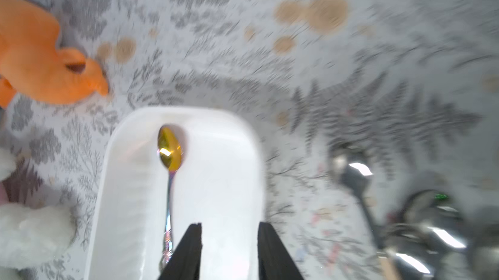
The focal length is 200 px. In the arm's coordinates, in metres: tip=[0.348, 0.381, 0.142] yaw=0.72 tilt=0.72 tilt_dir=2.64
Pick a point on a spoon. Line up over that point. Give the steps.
Spoon: at (169, 146)
Spot straight below the gripper: (265, 195)
Gap right in the picture ≈ -0.107 m
Gap up in the picture ≈ 0.049 m
Picture right, in the arm's axes = (cos(yaw), sin(yaw)) = (cos(0.72), sin(0.72)) = (0.752, 0.659)
Picture up, in the arm's axes = (-sin(yaw), cos(yaw)) = (-0.659, 0.752)
Move = gap right * picture right + gap up * picture up = -0.107 * (0.752, 0.659) + 0.049 * (-0.659, 0.752) = (-0.113, -0.034) m
New position = tip + move = (0.348, 0.381) + (-0.113, -0.034) = (0.235, 0.347) m
Distance to move = sqrt((-0.113)^2 + (-0.034)^2) = 0.118 m
Lined up already (within 0.02 m)? 0.118 >= 0.02, so no
